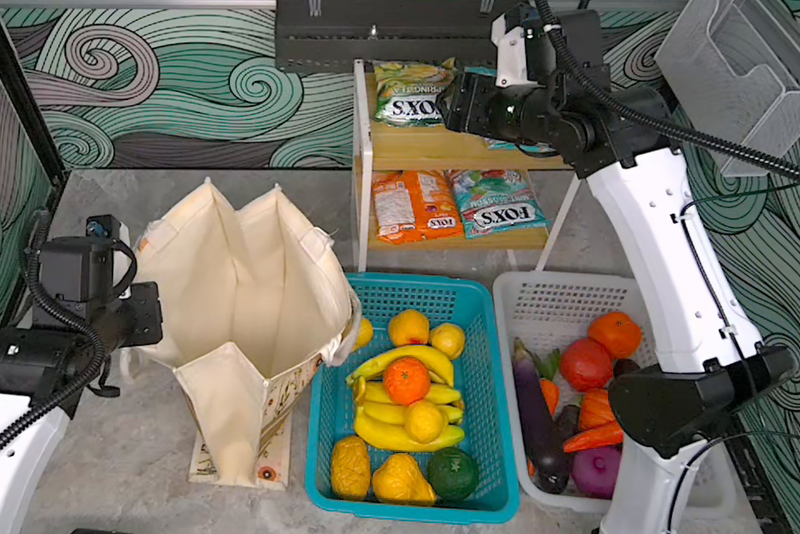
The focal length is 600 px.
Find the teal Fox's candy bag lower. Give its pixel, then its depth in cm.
(494, 203), 92.8 cm
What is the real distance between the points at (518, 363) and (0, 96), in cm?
98.5
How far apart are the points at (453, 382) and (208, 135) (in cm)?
67.3
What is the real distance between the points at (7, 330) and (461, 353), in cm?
67.0
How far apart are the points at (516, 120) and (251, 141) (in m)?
0.694
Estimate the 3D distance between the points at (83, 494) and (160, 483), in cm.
10.7
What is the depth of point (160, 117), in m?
1.176
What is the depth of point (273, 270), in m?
0.984
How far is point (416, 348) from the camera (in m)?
0.916
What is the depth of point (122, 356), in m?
0.688
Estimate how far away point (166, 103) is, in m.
1.158
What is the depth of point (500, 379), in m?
0.837
